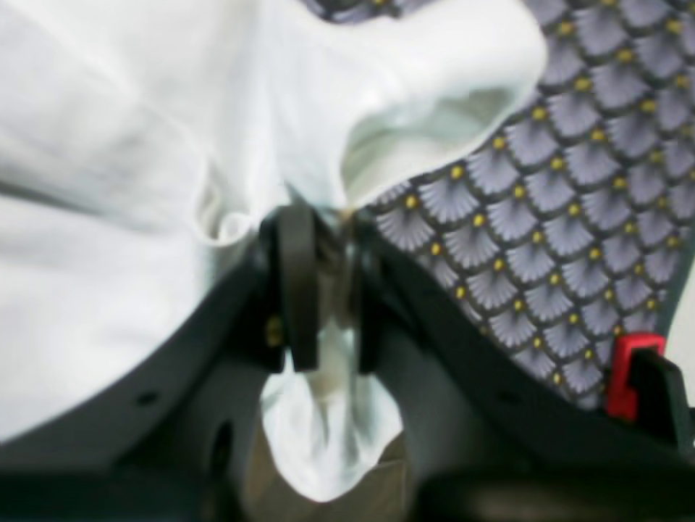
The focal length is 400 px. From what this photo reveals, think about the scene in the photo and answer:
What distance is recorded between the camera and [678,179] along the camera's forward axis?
0.773 feet

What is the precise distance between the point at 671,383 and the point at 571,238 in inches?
4.42

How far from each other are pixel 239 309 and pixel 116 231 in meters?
0.103

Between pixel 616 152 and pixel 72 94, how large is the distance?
257mm

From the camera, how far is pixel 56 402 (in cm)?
15.7

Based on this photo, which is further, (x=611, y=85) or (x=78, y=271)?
(x=611, y=85)

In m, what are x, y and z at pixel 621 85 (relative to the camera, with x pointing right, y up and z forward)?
(0.142, 0.091, 0.211)

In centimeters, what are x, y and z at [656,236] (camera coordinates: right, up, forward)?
(18.3, 1.4, 24.2)

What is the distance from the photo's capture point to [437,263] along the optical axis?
0.209 m

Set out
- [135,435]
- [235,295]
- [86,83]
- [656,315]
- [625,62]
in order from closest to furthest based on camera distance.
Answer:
[135,435] → [235,295] → [86,83] → [625,62] → [656,315]

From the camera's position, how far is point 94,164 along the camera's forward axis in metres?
0.142

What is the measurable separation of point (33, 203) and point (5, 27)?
0.193 feet

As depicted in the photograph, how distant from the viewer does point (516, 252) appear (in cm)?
22.0

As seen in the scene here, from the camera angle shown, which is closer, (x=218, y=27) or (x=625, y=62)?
(x=218, y=27)

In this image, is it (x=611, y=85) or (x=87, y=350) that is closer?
(x=87, y=350)

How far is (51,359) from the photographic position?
0.155 m

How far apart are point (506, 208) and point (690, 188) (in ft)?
0.404

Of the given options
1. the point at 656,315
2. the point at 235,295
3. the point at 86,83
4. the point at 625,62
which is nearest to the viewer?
the point at 235,295

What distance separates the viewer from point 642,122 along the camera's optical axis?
0.721 feet

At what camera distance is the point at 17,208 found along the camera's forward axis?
0.140 metres

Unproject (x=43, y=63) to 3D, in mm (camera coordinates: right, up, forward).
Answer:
(-105, 68, 132)

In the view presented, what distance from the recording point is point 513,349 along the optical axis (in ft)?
0.772

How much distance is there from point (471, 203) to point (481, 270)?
0.037 metres
